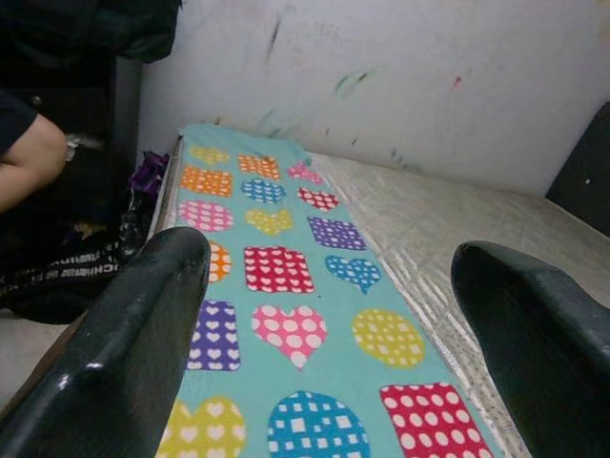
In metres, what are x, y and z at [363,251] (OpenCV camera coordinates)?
(0.124, 0.054, 0.893)

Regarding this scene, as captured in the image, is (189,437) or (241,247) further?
(241,247)

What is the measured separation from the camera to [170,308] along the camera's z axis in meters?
0.072

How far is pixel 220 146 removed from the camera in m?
1.177

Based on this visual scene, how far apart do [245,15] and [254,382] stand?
1122 millimetres

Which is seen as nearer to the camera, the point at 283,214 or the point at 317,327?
the point at 317,327

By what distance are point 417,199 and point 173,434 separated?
1086 mm

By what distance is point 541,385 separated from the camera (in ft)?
0.223

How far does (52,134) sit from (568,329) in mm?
886

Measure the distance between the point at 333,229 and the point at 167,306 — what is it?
88.0 cm

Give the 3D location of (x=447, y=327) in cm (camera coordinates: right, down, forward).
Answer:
(26.1, 19.0, 73.4)

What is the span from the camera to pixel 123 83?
38.30 inches

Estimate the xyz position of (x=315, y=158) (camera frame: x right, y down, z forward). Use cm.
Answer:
(2.1, -24.7, 138.1)

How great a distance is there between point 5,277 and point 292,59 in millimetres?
1042

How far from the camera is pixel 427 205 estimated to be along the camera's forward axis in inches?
51.01

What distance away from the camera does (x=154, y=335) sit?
6.6 cm

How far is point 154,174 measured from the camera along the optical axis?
1.194 metres

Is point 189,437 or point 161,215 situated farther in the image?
point 161,215

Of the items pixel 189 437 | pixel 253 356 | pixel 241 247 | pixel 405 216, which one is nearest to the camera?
pixel 189 437

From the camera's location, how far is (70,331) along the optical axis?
62 millimetres

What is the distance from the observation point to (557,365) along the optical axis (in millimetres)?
64

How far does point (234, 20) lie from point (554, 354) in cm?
135.4

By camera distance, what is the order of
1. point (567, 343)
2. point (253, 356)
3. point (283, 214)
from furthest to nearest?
point (283, 214), point (253, 356), point (567, 343)
